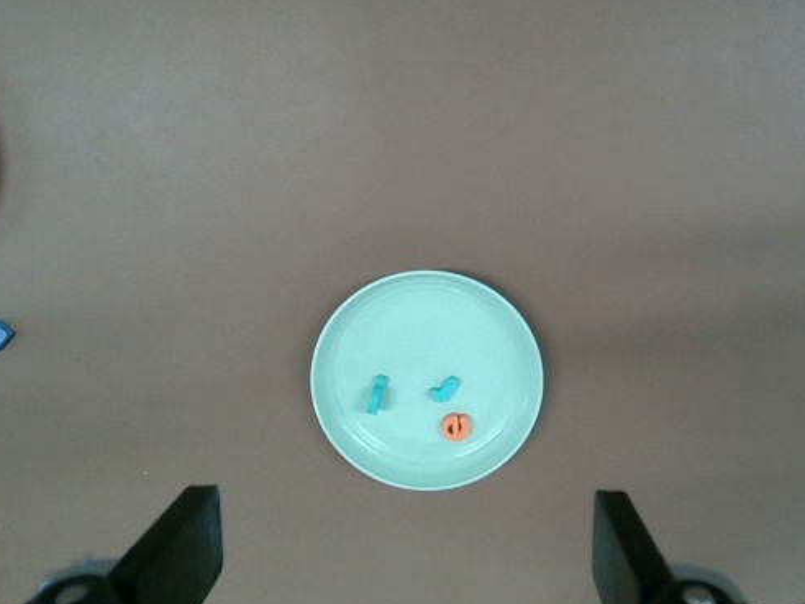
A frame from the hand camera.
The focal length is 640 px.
From the wrist camera view, how far is the blue plate at pixel [420, 329] from the fingertips? -> 39.1 centimetres
